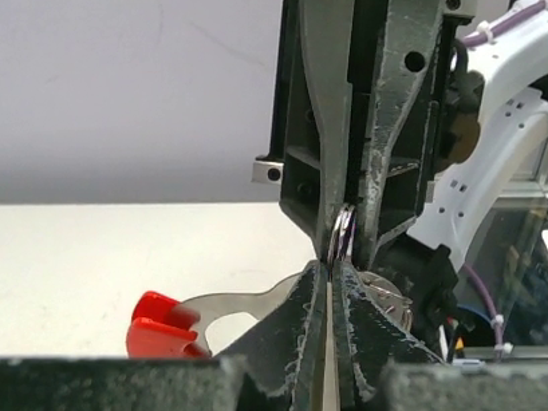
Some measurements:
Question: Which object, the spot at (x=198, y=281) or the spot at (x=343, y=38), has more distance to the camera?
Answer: spot at (x=198, y=281)

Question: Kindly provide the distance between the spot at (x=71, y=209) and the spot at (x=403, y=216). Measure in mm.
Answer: 677

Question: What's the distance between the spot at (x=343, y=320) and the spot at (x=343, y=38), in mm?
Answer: 116

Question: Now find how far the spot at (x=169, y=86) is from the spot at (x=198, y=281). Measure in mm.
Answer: 263

